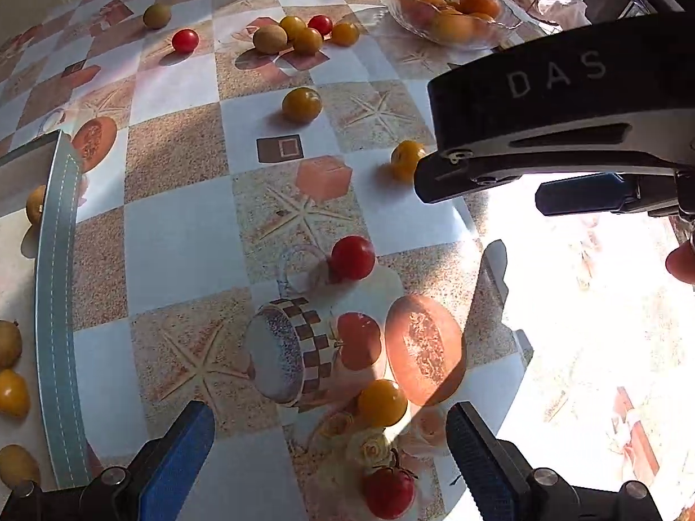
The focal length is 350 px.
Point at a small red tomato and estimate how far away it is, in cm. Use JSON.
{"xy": [352, 258], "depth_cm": 15.3}
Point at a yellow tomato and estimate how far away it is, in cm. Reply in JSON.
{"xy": [381, 403], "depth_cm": 13.9}
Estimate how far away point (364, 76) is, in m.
0.206
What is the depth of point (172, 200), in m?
0.169
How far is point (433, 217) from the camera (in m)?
0.180
